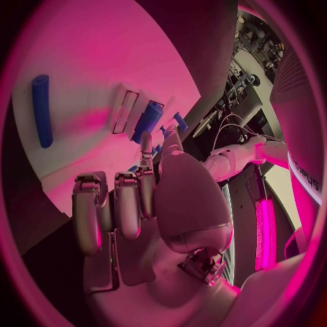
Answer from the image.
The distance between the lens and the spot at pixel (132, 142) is 19 cm.
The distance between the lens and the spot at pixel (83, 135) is 9 cm.
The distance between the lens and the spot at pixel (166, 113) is 19 cm.
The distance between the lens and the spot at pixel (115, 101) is 9 cm.
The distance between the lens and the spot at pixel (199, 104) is 32 cm.
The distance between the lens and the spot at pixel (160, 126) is 22 cm.
